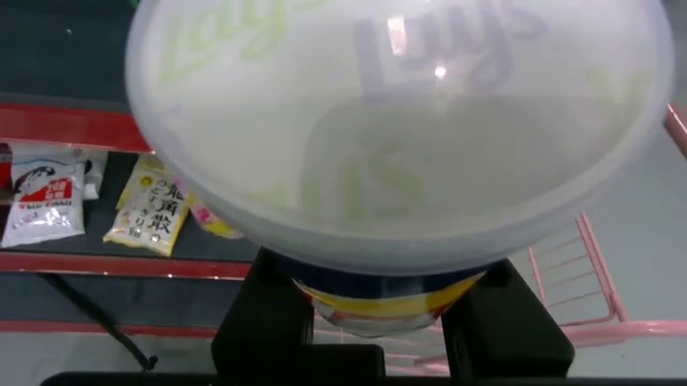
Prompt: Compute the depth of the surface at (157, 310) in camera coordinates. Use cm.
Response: Estimated at 100.4 centimeters.

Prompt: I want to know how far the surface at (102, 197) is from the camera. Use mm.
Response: Its depth is about 726 millimeters.

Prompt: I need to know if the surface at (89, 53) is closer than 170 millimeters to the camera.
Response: No

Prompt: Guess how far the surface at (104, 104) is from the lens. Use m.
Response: Close to 0.329 meters.

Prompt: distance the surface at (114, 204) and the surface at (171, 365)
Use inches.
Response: They're about 22.6 inches apart.

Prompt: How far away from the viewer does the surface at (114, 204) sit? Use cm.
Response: Approximately 72.2 centimeters.

